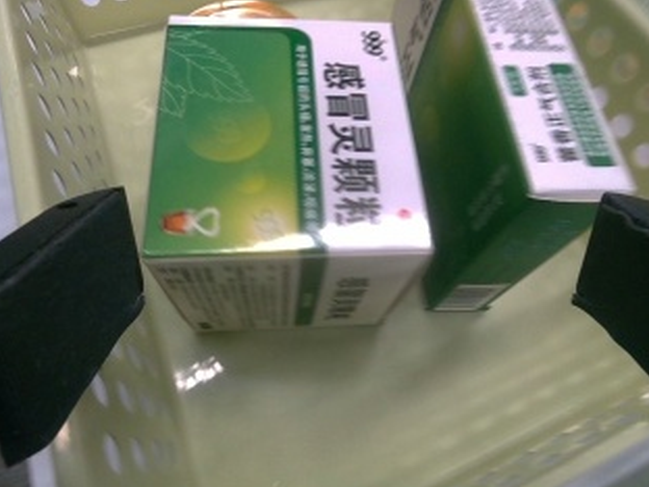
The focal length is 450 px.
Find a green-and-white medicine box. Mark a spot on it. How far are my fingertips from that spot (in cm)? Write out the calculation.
Where the fingertips would meet: at (348, 228), depth ~ 10.8 cm
Green-and-white medicine box: at (286, 173), depth ~ 12.3 cm
Ahead = object depth - fingertip depth = 12.3 - 10.8 = 1.5 cm
Right of the fingertips ~ -1.6 cm
Down from the fingertips ~ -1.6 cm
Distance = sqrt(ahead**2 + right**2 + down**2) = sqrt(1.5**2 + (-1.6)**2 + (-1.6)**2) = 2.7 cm
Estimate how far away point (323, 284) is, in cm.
13.4
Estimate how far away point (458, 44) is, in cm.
14.4
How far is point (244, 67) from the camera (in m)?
0.137
